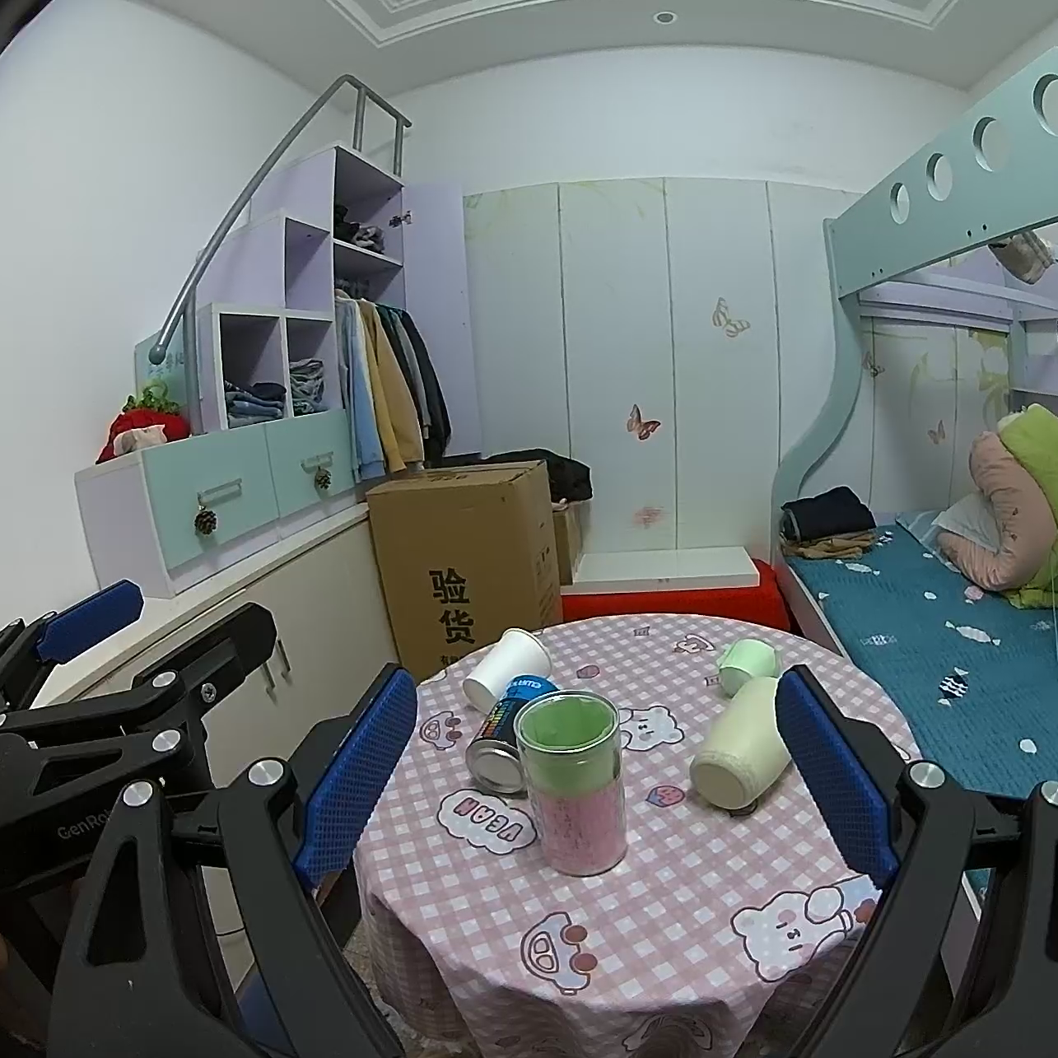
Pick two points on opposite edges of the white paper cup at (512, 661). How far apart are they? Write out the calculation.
Actual span ≈ 10.3 cm
Edge pixels: (463, 691), (542, 644)
Apparent span = √((542 - 463)² + (691 - 644)²) = 92 px
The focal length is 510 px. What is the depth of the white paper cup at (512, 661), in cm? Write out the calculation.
Distance = focal length × actual span / apparent span = 510 × 10.3 / 92 = 57.1 cm
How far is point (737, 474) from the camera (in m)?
1.88
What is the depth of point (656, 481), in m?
1.92
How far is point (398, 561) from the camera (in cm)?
131.7
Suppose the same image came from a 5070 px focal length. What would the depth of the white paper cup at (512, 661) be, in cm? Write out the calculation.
Distance = focal length × actual span / apparent span = 5070 × 10.3 / 92 = 567.6 cm
